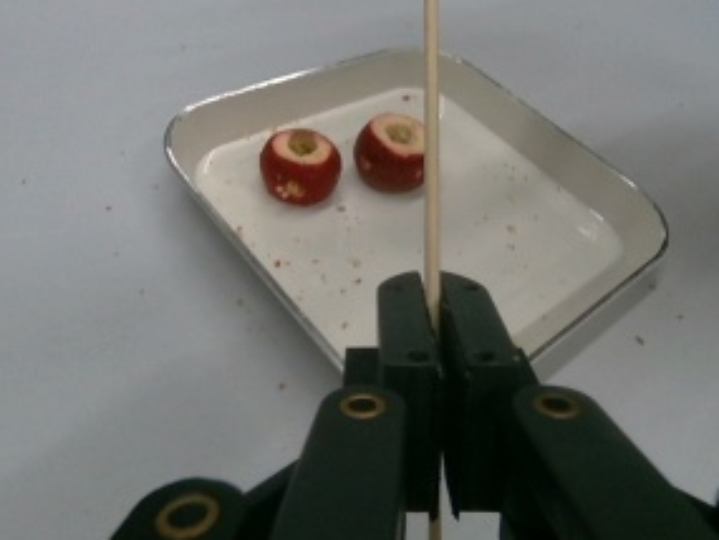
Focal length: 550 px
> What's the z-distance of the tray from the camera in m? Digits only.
0.219
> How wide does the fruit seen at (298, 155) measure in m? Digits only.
0.028
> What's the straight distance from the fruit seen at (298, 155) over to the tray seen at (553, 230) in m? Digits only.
0.104
